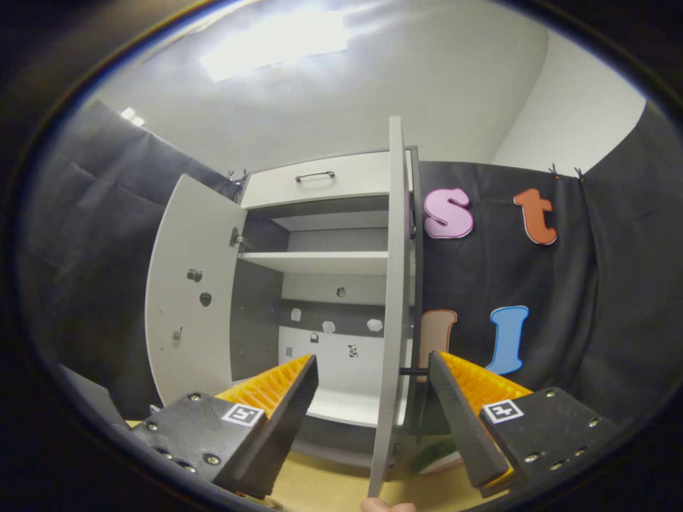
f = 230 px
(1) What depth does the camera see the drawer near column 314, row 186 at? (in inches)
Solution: Around 22.5 inches.
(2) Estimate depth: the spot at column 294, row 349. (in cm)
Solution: The spot at column 294, row 349 sits about 80.8 centimeters away.
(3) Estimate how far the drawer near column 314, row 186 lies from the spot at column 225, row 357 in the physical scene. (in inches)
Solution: About 23.0 inches apart.
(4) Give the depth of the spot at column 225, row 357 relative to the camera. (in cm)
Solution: Depth: 52.8 centimeters.
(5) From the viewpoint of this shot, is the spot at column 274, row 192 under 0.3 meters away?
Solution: No.
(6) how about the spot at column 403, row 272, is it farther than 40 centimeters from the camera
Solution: No.
